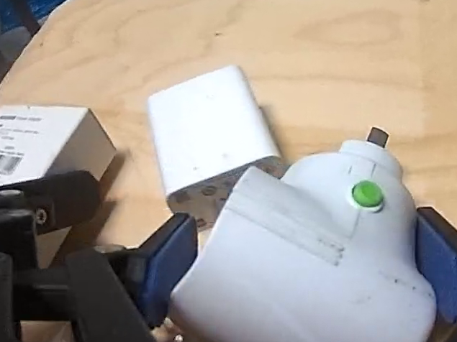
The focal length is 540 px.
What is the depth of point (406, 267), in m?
0.110
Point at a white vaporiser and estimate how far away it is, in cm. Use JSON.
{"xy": [306, 275], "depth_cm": 10.1}
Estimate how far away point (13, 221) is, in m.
0.113
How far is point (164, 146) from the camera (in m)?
0.176
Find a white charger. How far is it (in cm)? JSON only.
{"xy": [210, 129], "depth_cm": 17.8}
